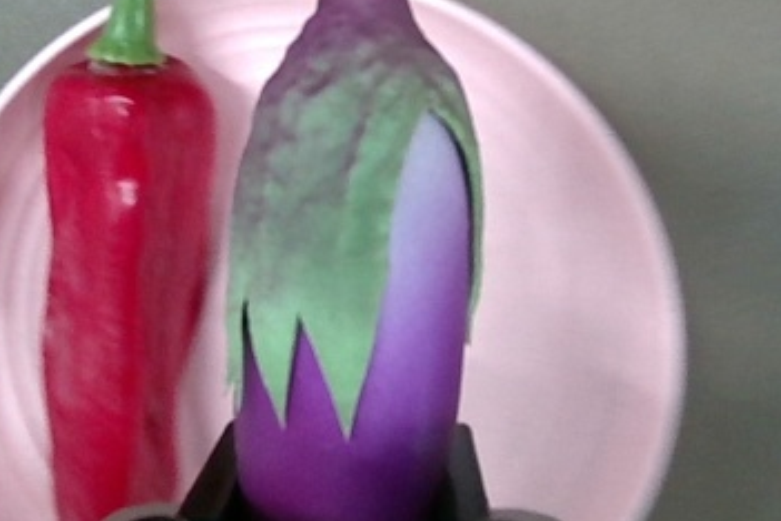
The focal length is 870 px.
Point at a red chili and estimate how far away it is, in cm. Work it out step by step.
Location: (123, 281)
Edge pixels: (47, 208), (210, 208)
Apparent size = 210 − 47 = 163 px
Real size ≈ 3.9 cm
Depth = focal length × real size / apparent size = 870 × 3.9 / 163 = 20.8 cm
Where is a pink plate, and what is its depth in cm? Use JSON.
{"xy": [572, 303], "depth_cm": 23.2}
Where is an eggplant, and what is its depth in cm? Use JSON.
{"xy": [361, 281], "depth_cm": 10.3}
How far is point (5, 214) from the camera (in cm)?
23.4
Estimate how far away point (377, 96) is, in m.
0.102
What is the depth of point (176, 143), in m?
0.199
